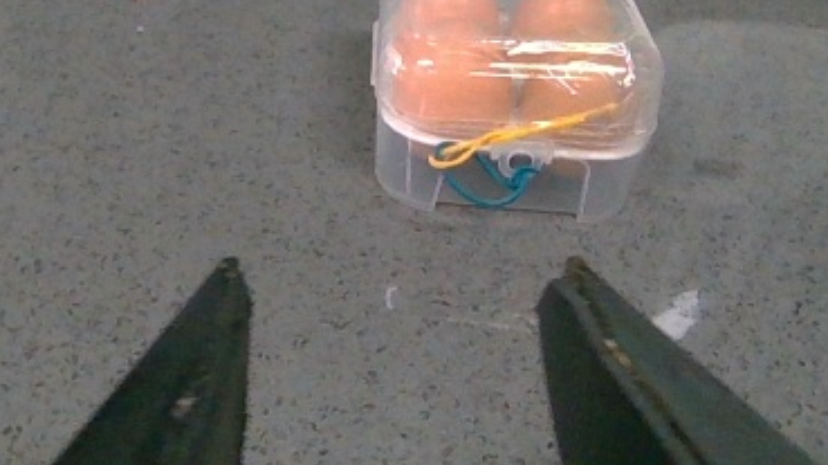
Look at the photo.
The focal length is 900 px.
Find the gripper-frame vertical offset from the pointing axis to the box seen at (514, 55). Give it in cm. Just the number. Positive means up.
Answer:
-7.0
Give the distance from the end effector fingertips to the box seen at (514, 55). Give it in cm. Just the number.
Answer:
21.5
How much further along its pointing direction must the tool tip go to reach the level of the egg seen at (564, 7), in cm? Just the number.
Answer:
22.9
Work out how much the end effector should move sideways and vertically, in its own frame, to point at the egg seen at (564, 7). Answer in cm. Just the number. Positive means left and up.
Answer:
-8.6, -6.8
